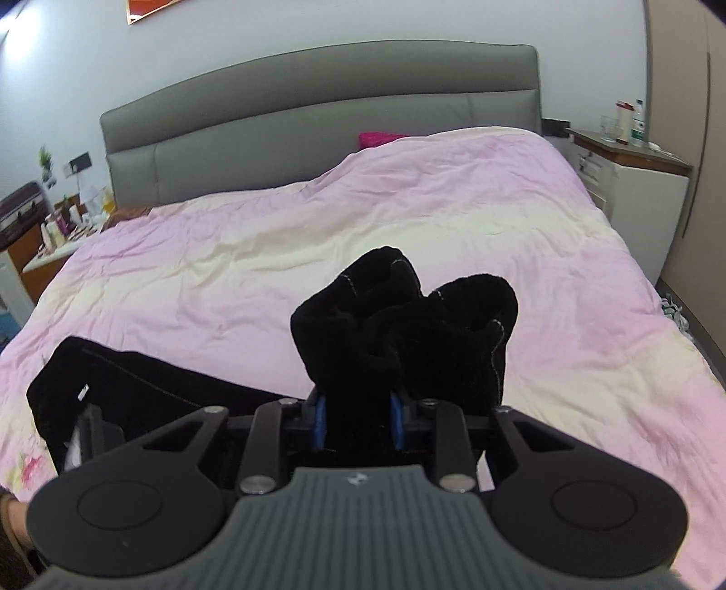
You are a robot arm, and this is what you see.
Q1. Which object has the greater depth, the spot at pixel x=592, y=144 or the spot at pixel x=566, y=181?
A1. The spot at pixel x=592, y=144.

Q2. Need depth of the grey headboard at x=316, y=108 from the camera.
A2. 1.088 metres.

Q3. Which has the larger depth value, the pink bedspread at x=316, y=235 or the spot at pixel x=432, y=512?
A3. The pink bedspread at x=316, y=235.

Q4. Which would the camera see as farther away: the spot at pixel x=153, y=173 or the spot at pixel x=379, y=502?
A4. The spot at pixel x=153, y=173.

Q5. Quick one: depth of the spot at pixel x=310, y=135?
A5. 1.114 metres.

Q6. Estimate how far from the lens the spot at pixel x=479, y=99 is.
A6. 1.082 metres.

